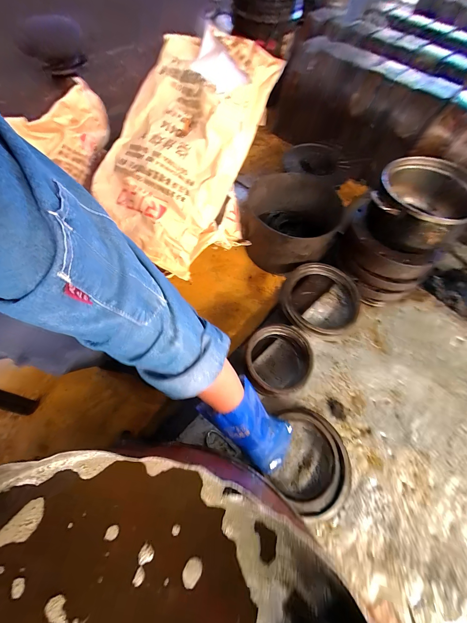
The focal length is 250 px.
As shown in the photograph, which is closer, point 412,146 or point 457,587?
point 457,587

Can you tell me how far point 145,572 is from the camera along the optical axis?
0.254m

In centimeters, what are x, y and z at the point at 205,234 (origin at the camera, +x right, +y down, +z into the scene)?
(-7.7, -20.9, 68.0)

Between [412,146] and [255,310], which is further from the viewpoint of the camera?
[412,146]

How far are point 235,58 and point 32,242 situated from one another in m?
0.814

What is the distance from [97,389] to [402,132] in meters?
1.395

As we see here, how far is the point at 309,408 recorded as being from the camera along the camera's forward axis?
60.6 centimetres

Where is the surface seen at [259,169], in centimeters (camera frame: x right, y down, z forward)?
(10.9, -59.9, 106.0)

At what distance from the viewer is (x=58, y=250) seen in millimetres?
156

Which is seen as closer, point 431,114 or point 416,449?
point 416,449

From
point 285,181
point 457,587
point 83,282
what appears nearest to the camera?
point 83,282

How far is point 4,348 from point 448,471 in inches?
34.60

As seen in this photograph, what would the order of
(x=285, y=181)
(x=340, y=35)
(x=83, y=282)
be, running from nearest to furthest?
(x=83, y=282), (x=285, y=181), (x=340, y=35)

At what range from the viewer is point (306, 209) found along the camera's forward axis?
32.89 inches

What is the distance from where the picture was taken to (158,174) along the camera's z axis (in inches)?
23.73

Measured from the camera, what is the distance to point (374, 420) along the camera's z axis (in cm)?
62.1

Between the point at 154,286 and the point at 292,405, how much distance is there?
0.497 m

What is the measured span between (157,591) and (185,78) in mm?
930

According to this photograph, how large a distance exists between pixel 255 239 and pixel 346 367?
1.416 feet

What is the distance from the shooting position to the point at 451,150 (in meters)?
0.904

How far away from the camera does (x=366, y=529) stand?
510 mm

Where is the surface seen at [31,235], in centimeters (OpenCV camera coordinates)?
(-12.1, -4.5, 14.9)

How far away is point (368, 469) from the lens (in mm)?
573
